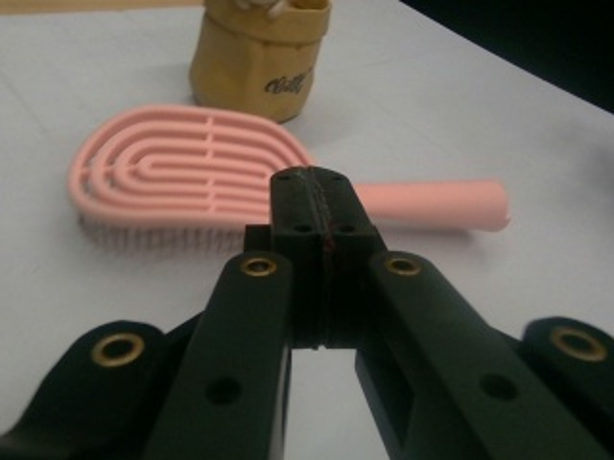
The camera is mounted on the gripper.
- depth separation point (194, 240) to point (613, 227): 4.7 in
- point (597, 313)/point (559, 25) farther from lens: point (559, 25)
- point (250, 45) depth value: 9.4 in
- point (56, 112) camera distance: 9.3 in
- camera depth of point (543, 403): 2.0 in
